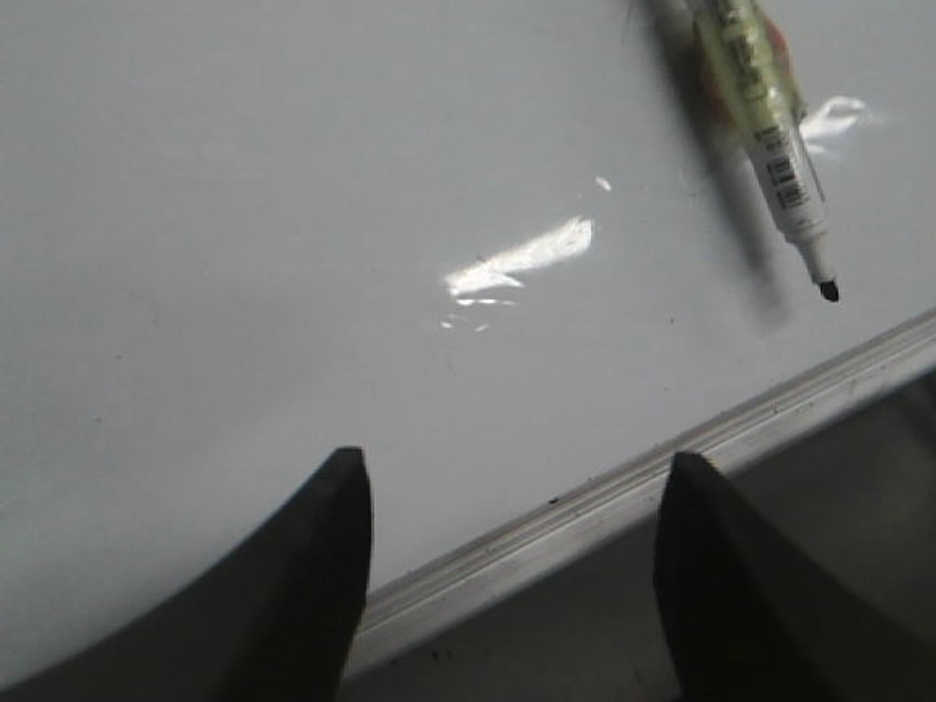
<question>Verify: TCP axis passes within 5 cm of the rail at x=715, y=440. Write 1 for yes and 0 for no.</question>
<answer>0</answer>
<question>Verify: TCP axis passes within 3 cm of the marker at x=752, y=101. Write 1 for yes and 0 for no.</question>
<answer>0</answer>
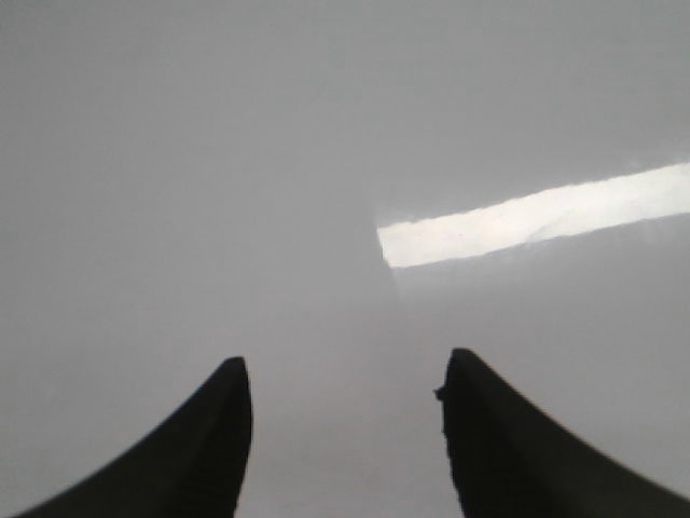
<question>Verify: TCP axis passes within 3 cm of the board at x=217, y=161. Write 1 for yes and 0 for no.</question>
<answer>0</answer>
